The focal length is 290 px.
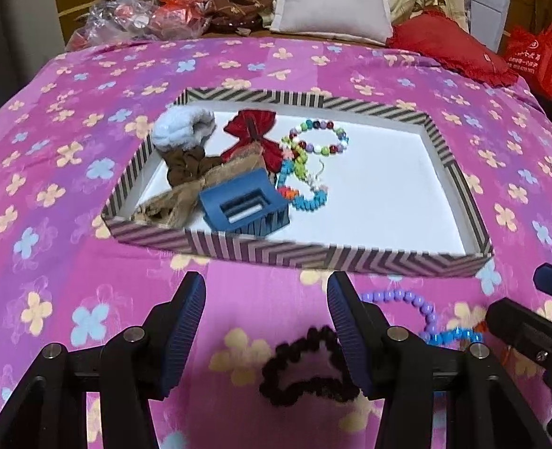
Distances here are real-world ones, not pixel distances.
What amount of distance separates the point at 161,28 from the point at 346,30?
0.574 m

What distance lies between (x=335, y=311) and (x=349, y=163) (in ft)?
0.750

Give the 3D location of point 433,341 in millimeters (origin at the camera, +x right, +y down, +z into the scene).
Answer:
(117, 88, 181)

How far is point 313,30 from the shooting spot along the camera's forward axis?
2.466 ft

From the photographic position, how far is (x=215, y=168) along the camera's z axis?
9.49 inches

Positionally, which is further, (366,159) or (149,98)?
(149,98)

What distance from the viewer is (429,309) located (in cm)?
19.6

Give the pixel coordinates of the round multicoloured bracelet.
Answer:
(320,137)

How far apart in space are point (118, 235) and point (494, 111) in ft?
2.264

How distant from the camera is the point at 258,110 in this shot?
0.341m

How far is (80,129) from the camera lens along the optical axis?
1.147 feet

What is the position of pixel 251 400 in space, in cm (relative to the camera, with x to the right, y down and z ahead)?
(-1.5, 11.4, 16.4)

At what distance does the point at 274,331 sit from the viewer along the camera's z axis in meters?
0.196

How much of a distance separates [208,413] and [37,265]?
0.684 ft

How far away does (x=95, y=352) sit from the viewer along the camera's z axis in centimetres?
7.0

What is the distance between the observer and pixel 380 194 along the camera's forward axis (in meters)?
0.280

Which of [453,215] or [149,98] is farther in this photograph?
[149,98]

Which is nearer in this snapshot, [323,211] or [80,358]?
[80,358]
